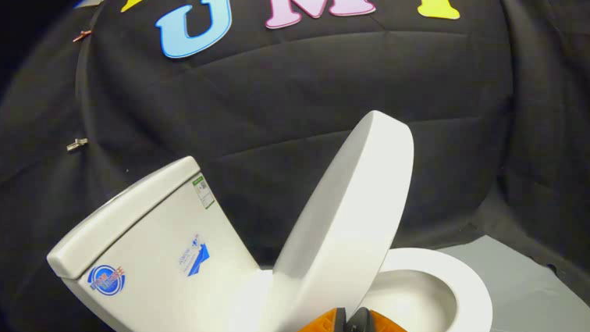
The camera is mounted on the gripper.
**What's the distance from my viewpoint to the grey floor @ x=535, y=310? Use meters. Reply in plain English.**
The camera is separated from the grey floor @ x=535, y=310 by 0.32 meters.

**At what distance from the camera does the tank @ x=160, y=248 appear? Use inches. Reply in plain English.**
The tank @ x=160, y=248 is at a depth of 12 inches.

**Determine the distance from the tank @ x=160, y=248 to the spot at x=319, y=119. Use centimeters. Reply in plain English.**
The vector from the tank @ x=160, y=248 to the spot at x=319, y=119 has a length of 59 centimeters.

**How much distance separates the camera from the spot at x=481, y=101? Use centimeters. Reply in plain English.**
The camera sees the spot at x=481, y=101 at a depth of 68 centimeters.

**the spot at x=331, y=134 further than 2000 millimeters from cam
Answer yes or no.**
No.

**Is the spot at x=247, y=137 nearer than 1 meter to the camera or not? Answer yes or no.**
Yes.

